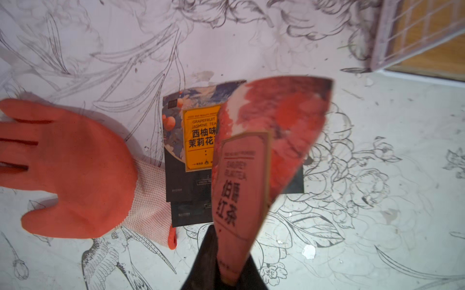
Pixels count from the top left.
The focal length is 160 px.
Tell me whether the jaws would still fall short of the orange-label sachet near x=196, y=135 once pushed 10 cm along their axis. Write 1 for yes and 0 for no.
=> 0
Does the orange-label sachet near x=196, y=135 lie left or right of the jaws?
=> Left.
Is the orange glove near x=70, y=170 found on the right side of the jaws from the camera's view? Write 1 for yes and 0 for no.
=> 0
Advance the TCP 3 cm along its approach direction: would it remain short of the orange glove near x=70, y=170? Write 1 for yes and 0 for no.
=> 1
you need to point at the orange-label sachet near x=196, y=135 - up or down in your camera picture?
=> Up.
